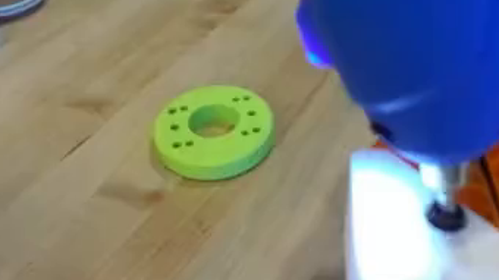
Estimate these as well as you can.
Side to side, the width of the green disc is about 87 millimetres.
